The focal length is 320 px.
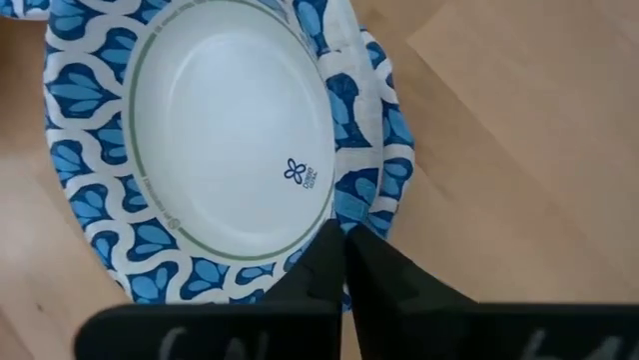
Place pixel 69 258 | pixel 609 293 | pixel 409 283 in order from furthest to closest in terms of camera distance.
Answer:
pixel 69 258
pixel 609 293
pixel 409 283

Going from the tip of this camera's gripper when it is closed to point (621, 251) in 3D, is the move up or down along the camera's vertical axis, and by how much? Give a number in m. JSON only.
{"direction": "down", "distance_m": 0.024}

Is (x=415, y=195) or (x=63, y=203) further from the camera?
(x=63, y=203)

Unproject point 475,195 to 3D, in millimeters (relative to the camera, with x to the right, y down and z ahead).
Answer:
(101, 9, 209)

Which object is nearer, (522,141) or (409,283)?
(409,283)

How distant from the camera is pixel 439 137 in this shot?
0.213 m

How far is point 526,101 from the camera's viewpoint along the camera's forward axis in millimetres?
204

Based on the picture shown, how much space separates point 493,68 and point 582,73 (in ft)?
0.169

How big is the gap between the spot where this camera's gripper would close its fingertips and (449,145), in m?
0.134

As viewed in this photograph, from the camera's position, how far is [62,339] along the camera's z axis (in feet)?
0.855

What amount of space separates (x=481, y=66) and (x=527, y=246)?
118 mm

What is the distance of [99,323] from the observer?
35 millimetres

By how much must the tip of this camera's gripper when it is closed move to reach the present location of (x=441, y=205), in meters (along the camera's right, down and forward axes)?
(0.070, -0.003, 0.103)

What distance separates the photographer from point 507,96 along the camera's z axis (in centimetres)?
20.6

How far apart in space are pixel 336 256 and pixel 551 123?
0.197 metres

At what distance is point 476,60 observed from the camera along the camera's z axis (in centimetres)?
21.0

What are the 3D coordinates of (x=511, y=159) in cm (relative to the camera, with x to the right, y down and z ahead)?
(12.3, -1.4, 20.5)

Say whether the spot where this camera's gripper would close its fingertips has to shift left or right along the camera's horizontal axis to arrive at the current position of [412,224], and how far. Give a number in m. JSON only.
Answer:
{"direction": "right", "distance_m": 0.052}

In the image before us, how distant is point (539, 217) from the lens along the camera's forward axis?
20.2 cm

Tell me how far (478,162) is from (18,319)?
0.380m

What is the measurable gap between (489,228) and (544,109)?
0.269ft

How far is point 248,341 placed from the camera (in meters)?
0.035

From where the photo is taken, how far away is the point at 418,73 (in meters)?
0.216

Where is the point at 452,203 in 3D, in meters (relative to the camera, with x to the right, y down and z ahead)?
(0.087, 0.015, 0.211)

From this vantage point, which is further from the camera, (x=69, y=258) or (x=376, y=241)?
(x=69, y=258)

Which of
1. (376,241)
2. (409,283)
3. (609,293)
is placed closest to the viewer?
(409,283)

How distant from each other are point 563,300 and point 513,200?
68mm
